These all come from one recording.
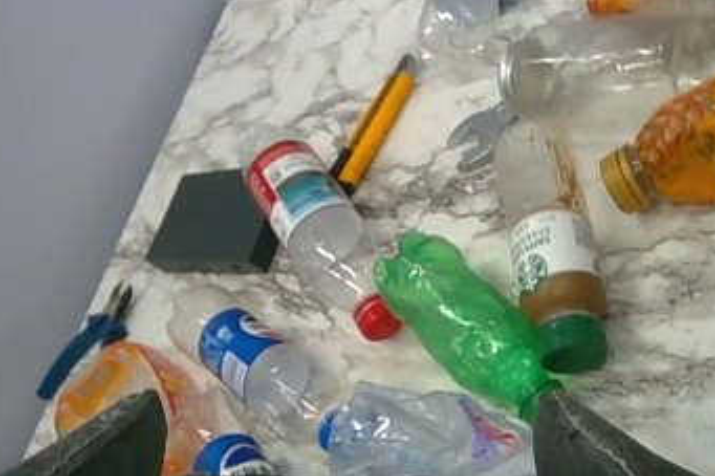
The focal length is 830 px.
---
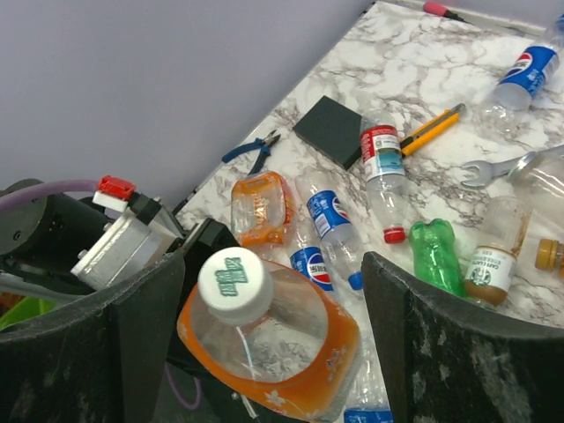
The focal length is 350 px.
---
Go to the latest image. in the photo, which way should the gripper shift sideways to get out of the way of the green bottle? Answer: left
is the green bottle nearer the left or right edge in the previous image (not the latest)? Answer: right
